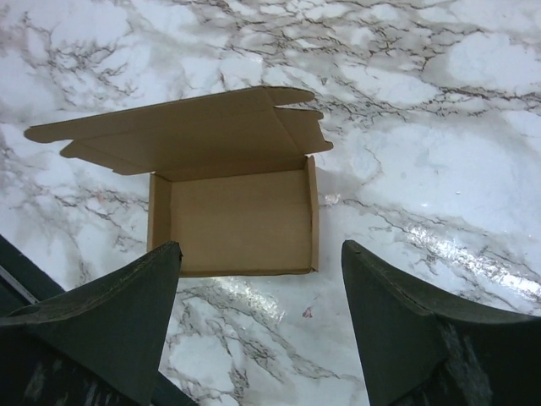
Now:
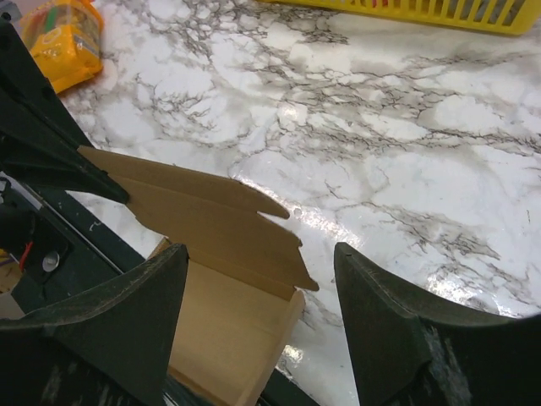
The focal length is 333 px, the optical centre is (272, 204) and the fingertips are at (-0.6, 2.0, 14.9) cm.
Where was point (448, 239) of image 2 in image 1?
[467, 255]
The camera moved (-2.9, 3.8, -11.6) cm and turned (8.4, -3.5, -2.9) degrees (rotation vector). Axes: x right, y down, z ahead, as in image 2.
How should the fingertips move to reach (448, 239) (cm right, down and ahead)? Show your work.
Same point in image 1: (467, 255)
Lens distortion: small
Corrected for the turn = (467, 255) rotated by (-8.4, 3.5, 2.9) degrees = (499, 321)
Parallax in y = 321 - 239 = 82 px
Pixels from centre = 321 - 204 = 117 px
Depth = (focal length × move down - pixels from centre × move ahead) / parallax = (333 × 3.8 - 117 × (-11.6)) / 82 = (1265.4 - (-1357.2)) / 82 = 2622.6 / 82 = 32.0 cm
Right of the camera = (x - centre x) × depth / focal length = (448 - 272) × 32.0 / 333 = 16.9 cm
Down from the camera = (y - centre y) × depth / focal length = (239 - 204) × 32.0 / 333 = 3.4 cm
From the fingertips = (right, down, depth) - fingertips = (16.9, 3.4, 32.0) - (-0.6, 2.0, 14.9) = (17.5, 1.4, 17.1) cm
Between the fingers? no
